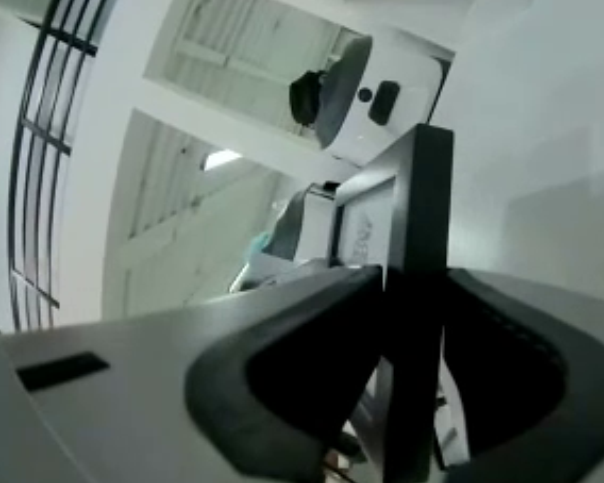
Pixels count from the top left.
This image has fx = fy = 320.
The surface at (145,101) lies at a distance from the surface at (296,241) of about 1.57m.
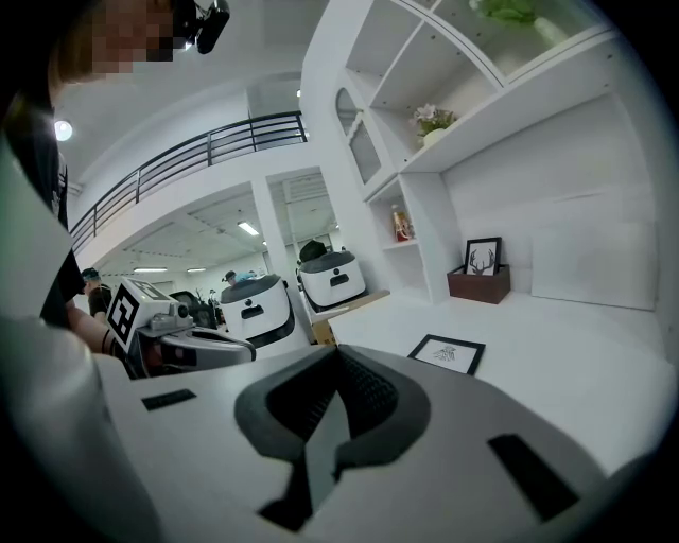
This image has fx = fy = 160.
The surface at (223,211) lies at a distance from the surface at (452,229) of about 3.56m.
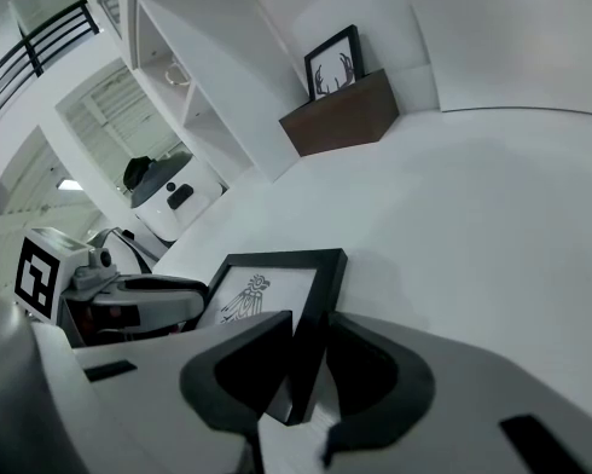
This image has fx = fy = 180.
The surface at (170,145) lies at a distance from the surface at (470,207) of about 5.16m.
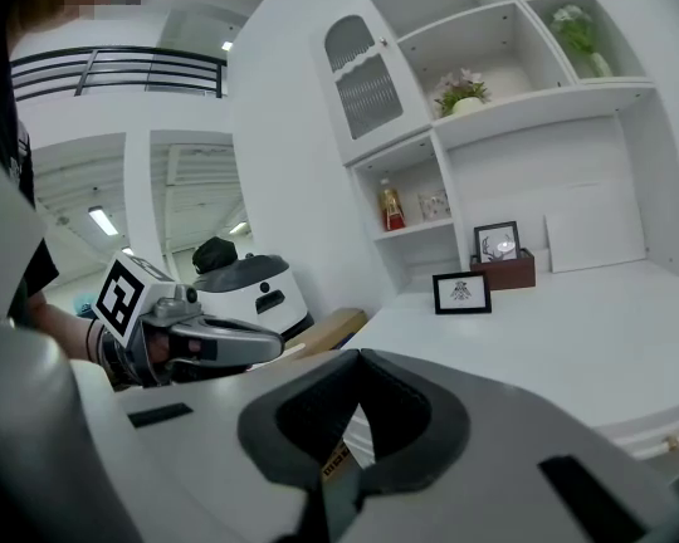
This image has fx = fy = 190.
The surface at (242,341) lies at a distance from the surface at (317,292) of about 1.10m.
